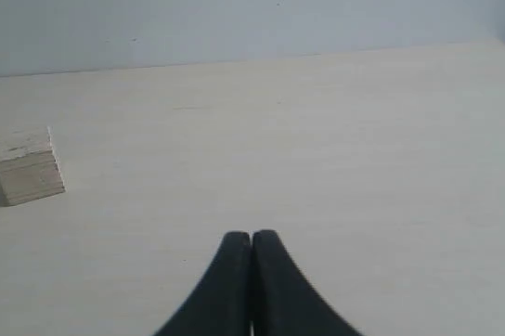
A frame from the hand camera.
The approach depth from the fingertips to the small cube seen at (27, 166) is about 27.8 centimeters.
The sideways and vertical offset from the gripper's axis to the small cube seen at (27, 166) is 19.3 centimeters to the left and 9.4 centimeters down.
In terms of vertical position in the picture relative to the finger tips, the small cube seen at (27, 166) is further up.
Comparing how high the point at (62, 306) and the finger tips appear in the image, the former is lower.
